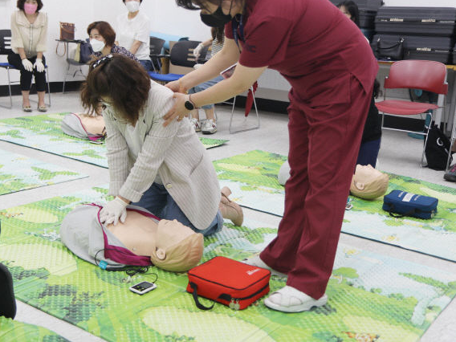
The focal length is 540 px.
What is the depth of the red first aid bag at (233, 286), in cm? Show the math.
Edge pixels: (187, 283), (269, 284)
True span ≈ 29.1 cm
Span in pixels = sqrt((269 - 187)^2 + (284 - 283)^2) = 82 px
Distance = focal length * true span / span in pixels = 540 * 29.1 / 82 = 191.6 cm
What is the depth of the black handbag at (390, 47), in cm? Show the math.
Edge pixels: (373, 47), (404, 48)
True span ≈ 28.8 cm
Span in pixels = sqrt((404 - 373)^2 + (48 - 47)^2) = 31 px
Distance = focal length * true span / span in pixels = 540 * 28.8 / 31 = 501.7 cm
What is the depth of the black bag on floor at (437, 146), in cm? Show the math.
Edge pixels: (437, 125), (435, 170)
True span ≈ 34.4 cm
Span in pixels = sqrt((437 - 435)^2 + (170 - 125)^2) = 45 px
Distance = focal length * true span / span in pixels = 540 * 34.4 / 45 = 412.8 cm
